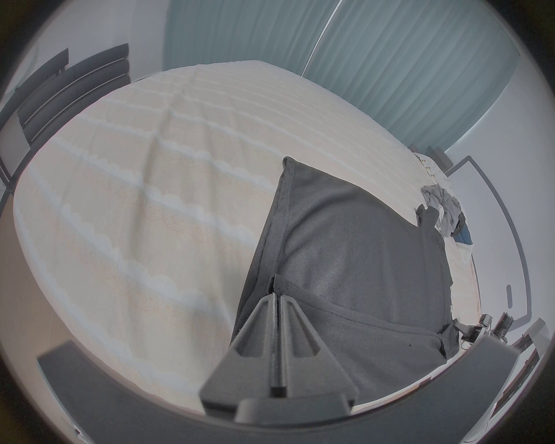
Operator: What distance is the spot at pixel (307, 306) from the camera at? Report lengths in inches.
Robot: About 5.2 in
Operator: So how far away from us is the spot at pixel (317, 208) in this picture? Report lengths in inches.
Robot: About 7.6 in
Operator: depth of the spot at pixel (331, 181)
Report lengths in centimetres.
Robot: About 23.1 cm
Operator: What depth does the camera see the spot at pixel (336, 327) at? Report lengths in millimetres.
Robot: About 131 mm
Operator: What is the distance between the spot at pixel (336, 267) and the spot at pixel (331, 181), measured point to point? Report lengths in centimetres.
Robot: About 13.8 cm
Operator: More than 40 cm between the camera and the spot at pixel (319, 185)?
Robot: No
